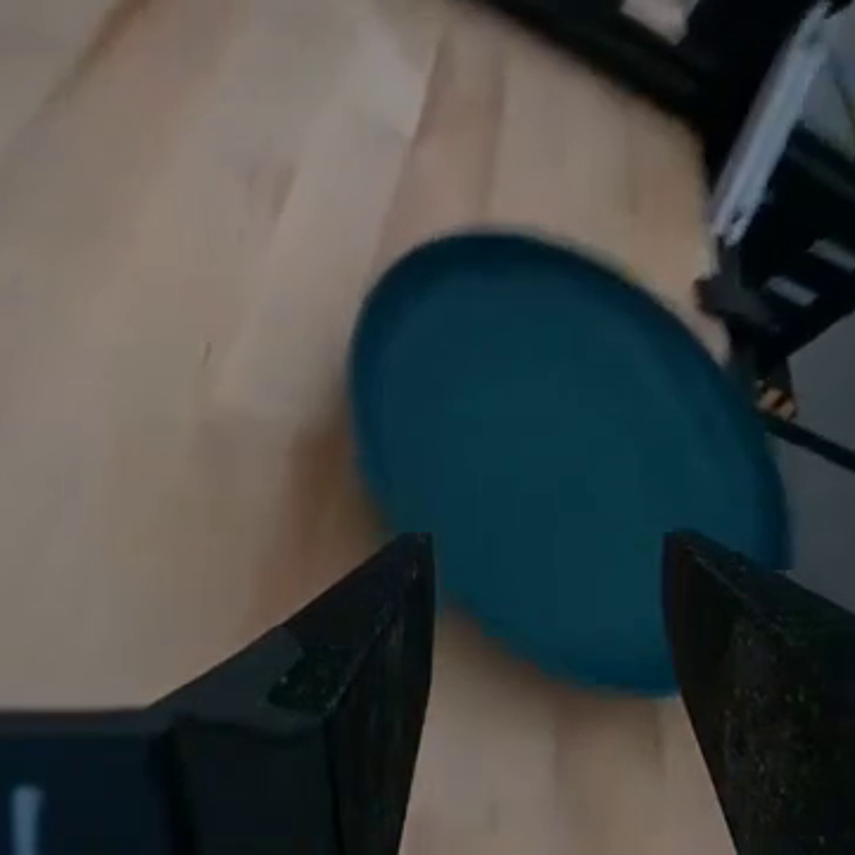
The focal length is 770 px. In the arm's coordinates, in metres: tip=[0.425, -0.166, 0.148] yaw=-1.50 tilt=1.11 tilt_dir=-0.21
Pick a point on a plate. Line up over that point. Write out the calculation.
Plate: pixel (554, 452)
Where the gripper would land: (261, 806)
Error right in the image ≈ 0.088 m
Error up in the image ≈ 0.141 m
Image right, in the arm's axes = (cos(yaw), sin(yaw)) = (cos(-1.50), sin(-1.50)) = (0.071, -0.997)
Image up, in the arm's axes = (-sin(yaw), cos(yaw)) = (0.997, 0.071)
Move = error right × image right + error up × image up = 0.088 × (0.071, -0.997) + 0.141 × (0.997, 0.071) = (0.147, -0.078) m
Target = tip + move = (0.425, -0.166) + (0.147, -0.078) = (0.572, -0.244) m
Distance to move = √(0.147² + (-0.078)²) = 0.166 m
Lined up to begin with (within 0.02 m)? 0.166 ≥ 0.02, so no
